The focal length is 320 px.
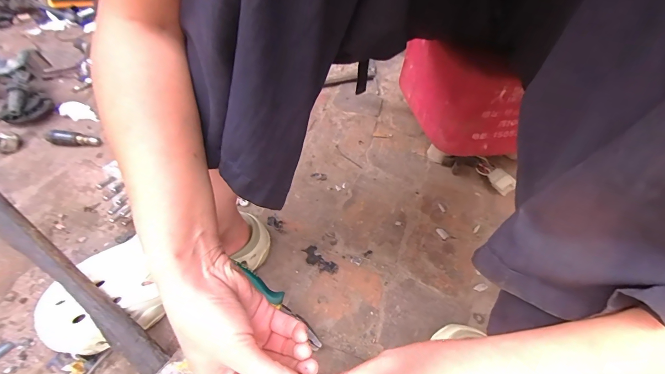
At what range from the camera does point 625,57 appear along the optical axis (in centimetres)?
16.5

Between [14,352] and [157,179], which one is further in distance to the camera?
[14,352]

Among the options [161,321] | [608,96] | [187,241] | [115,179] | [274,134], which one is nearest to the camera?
[608,96]

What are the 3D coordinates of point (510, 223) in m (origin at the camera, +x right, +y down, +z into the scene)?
(0.115, 0.023, 0.206)

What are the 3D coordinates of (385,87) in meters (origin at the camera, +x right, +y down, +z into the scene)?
(0.136, -0.254, 0.810)

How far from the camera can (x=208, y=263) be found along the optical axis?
23.6cm

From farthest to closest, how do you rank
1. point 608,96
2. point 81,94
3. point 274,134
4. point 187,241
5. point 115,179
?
1. point 81,94
2. point 115,179
3. point 274,134
4. point 187,241
5. point 608,96

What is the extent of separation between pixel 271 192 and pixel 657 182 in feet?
0.819

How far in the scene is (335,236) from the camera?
50.4 cm

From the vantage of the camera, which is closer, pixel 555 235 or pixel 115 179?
pixel 555 235

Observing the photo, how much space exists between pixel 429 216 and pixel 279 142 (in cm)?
35.6

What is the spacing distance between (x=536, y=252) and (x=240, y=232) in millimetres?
336

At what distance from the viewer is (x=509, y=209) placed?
54.8cm

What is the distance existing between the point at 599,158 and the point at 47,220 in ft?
2.121

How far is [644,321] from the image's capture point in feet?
0.541

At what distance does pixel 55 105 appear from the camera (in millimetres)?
623

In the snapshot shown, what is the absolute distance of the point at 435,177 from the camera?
60.4 cm

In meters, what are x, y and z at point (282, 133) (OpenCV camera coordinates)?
(-0.042, -0.045, 0.263)

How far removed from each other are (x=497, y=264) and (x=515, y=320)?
55mm

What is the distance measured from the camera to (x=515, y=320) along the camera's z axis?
23.7 centimetres

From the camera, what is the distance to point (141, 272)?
369 millimetres

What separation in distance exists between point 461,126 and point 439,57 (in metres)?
0.112

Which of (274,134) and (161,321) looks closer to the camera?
(274,134)
